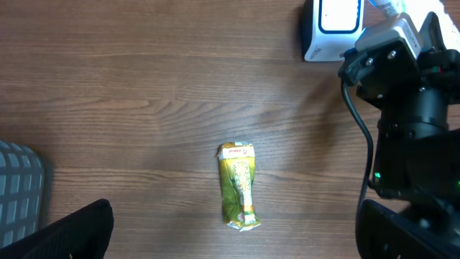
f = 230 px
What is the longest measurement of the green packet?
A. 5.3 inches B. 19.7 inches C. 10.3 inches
A
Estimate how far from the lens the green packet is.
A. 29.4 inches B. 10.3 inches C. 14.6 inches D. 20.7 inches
C
